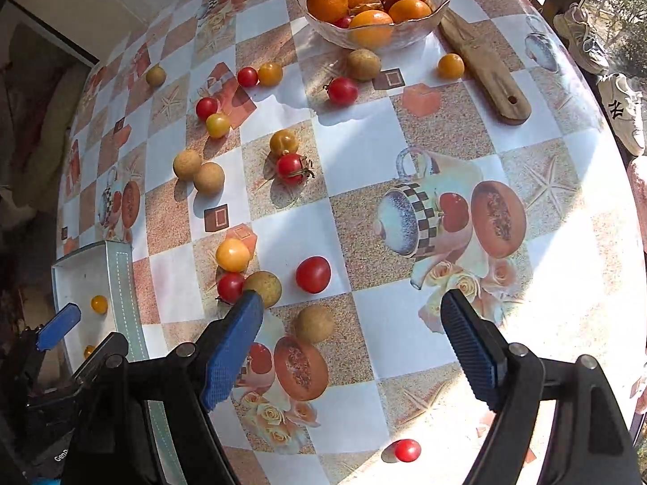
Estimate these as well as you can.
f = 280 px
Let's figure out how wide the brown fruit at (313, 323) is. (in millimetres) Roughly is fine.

24

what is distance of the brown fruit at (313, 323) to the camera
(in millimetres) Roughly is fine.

160

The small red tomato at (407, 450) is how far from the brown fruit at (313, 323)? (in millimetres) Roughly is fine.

119

